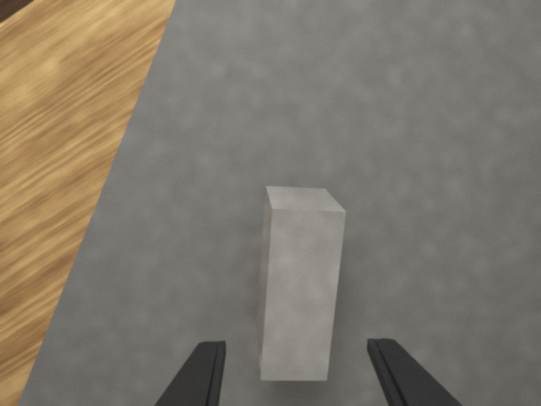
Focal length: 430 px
Compute the depth of pixel (x=216, y=116) in camera coordinates. -> Estimated at 21.8 centimetres.
What's farther from the viewpoint: the block located at (x=297, y=282) or pixel (x=443, y=205)? -> I think pixel (x=443, y=205).
How far off is pixel (x=489, y=77) from whoever took this picture? -> It's roughly 22.4 centimetres from the lens.
quick q: pixel (x=118, y=208) under 14 centimetres from the cam? Yes or no? -> no
